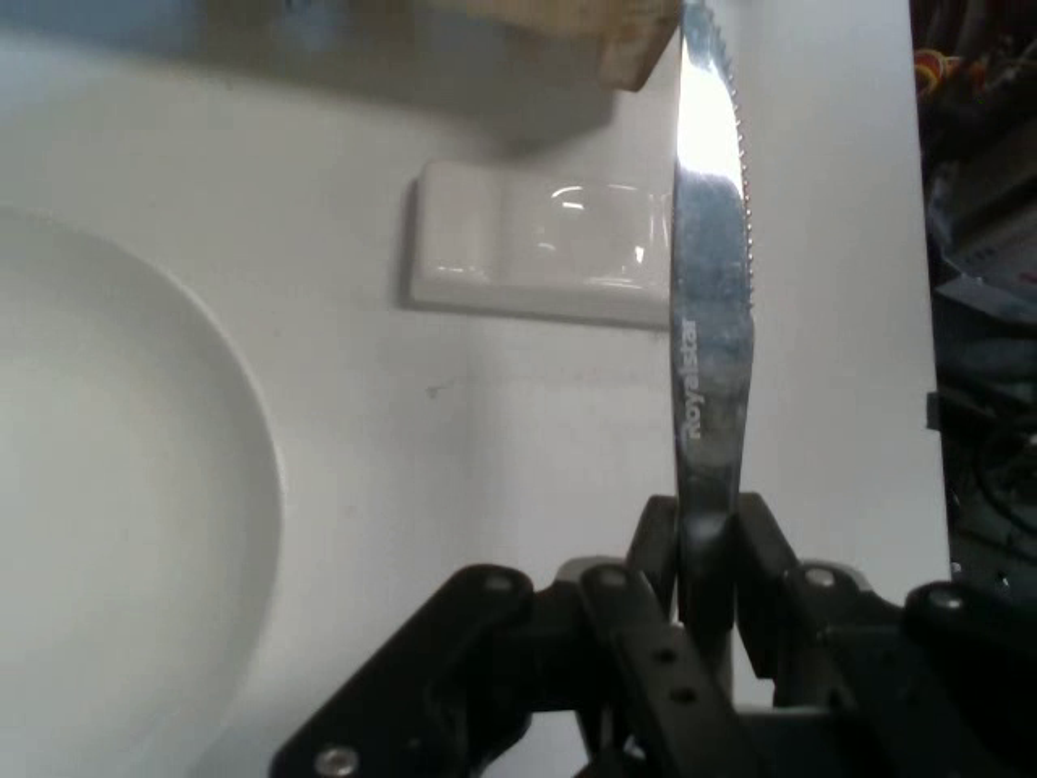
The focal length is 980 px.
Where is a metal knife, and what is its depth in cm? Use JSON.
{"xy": [710, 276], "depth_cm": 17.2}
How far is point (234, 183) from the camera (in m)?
0.310
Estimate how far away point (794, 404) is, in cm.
32.5
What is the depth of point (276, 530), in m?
0.266
